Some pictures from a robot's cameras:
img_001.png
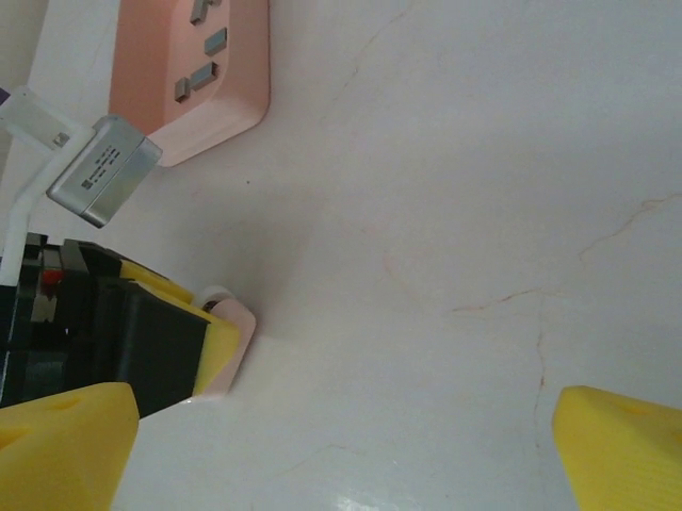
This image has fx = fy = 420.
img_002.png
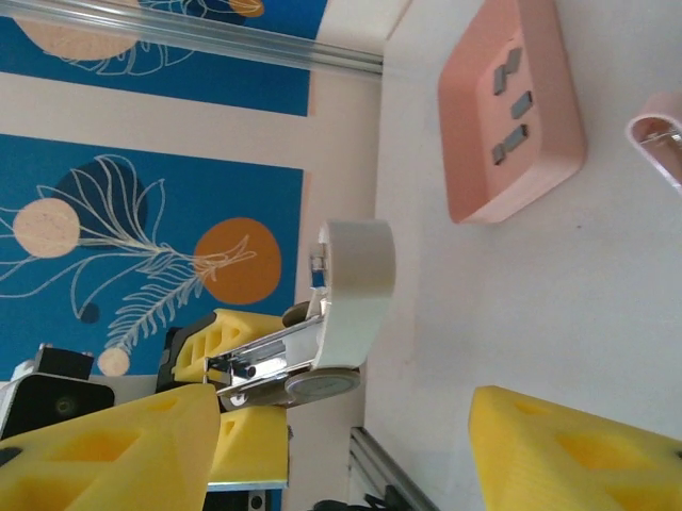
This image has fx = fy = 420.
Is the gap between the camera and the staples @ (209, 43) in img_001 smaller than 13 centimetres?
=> No
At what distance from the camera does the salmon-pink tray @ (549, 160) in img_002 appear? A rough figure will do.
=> Looks like 28 centimetres.
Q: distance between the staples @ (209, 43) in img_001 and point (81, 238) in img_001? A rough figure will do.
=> About 22 centimetres.
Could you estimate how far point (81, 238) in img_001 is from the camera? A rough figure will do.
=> Maybe 39 centimetres.
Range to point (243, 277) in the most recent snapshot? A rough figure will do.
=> Looks like 78 centimetres.
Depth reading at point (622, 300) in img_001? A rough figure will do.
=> Somewhere near 15 centimetres.
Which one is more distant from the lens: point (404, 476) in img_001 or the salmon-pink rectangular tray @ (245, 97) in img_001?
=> The salmon-pink rectangular tray @ (245, 97) in img_001 is more distant.
